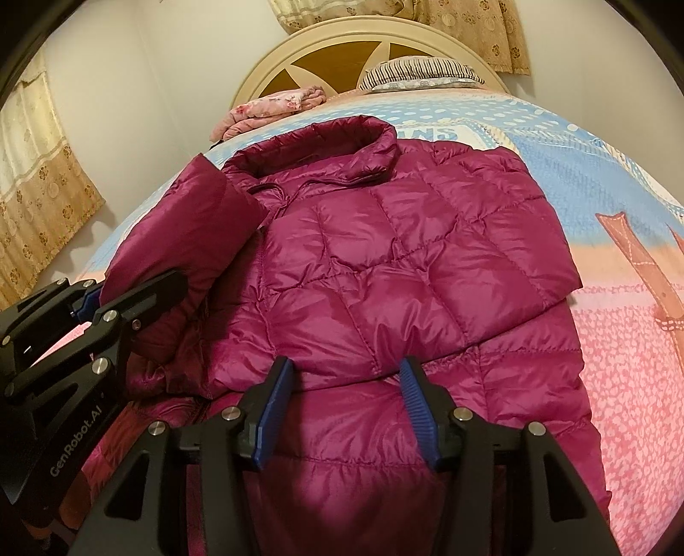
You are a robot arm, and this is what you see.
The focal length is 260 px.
Find a puffy jacket and give the pixel.

[385, 257]

